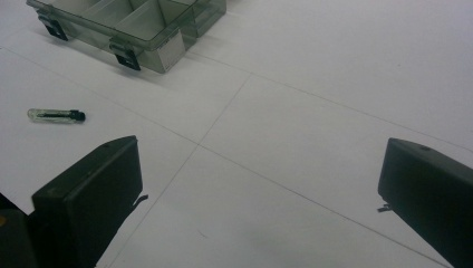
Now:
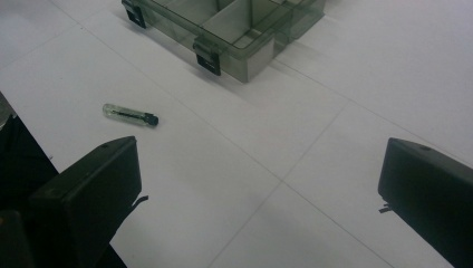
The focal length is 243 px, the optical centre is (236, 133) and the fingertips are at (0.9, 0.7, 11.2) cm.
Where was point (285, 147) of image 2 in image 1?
[199, 118]
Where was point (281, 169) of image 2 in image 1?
[197, 135]
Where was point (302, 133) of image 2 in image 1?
[214, 105]
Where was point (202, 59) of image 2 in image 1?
[122, 59]
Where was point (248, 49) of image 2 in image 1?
[155, 41]
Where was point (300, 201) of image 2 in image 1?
[214, 157]
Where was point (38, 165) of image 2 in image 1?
out of view
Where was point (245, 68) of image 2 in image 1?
[158, 58]
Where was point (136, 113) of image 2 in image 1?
[61, 112]
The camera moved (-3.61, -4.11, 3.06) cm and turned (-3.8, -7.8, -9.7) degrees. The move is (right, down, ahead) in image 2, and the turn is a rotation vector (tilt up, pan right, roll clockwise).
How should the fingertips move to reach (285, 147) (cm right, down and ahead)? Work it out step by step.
Match in image 1: (199, 118)
Lens distortion: small
With the camera's turn undone = (199, 118) rotated by (3.8, 7.8, 9.7) degrees = (236, 99)
Parallax in x = 236 - 285 = -49 px
Pixels from centre = 236 - 236 = 0 px
Depth = (focal length * move right - pixels from centre * move ahead) / parallax = (243 * (-3.61) - 0 * 3.06) / (-49) = (-877.23 - 0) / (-49) = -877.23 / (-49) = 17.9 cm
Right of the camera = (x - centre x) * depth / focal length = (285 - 236) * 17.9 / 243 = 3.6 cm
Down from the camera = (y - centre y) * depth / focal length = (147 - 133) * 17.9 / 243 = 1.0 cm
From the fingertips = (right, down, depth) - fingertips = (3.6, 1.0, 17.9) - (0.9, 0.7, 11.2) = (2.7, 0.3, 6.7) cm
Between the fingers? no
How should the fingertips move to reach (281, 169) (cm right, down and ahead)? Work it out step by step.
Match in image 1: (197, 135)
Lens distortion: small
With the camera's turn undone = (197, 135) rotated by (3.8, 7.8, 9.7) degrees = (232, 115)
Parallax in y = 115 - 169 = -54 px
Pixels from centre = 115 - 133 = -18 px
Depth = (focal length * move down - pixels from centre * move ahead) / parallax = (243 * (-4.11) - (-18) * 3.06) / (-54) = (-998.73 - (-55.08)) / (-54) = -943.65 / (-54) = 17.5 cm
Right of the camera = (x - centre x) * depth / focal length = (281 - 236) * 17.5 / 243 = 3.2 cm
Down from the camera = (y - centre y) * depth / focal length = (169 - 133) * 17.5 / 243 = 2.6 cm
From the fingertips = (right, down, depth) - fingertips = (3.2, 2.6, 17.5) - (0.9, 0.7, 11.2) = (2.3, 1.9, 6.3) cm
Between the fingers? no
